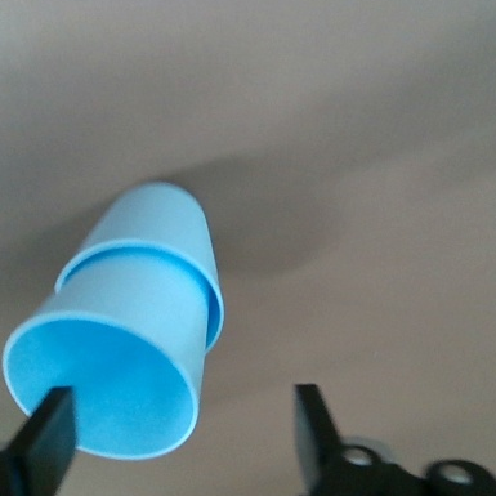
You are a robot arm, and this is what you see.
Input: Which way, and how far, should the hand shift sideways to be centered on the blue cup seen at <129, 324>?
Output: Left 17 millimetres
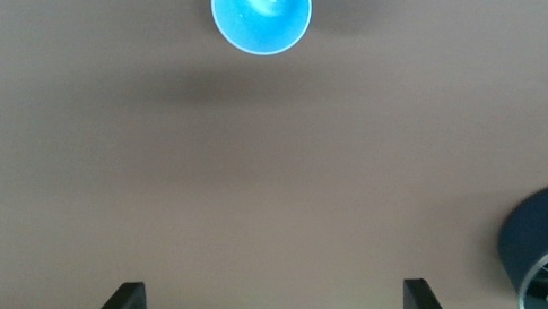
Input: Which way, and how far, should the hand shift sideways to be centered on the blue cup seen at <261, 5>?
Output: Left 28 millimetres
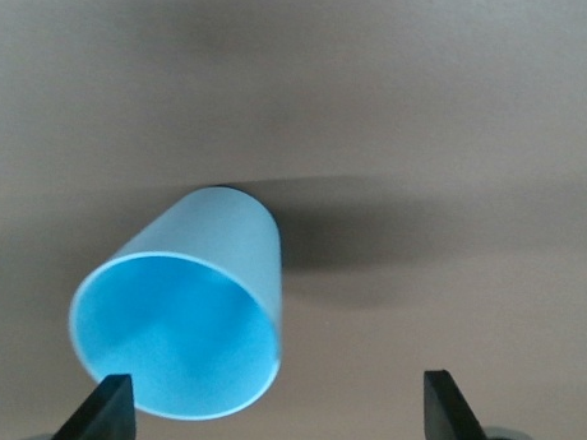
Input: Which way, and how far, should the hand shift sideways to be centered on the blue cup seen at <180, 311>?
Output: Left 53 millimetres
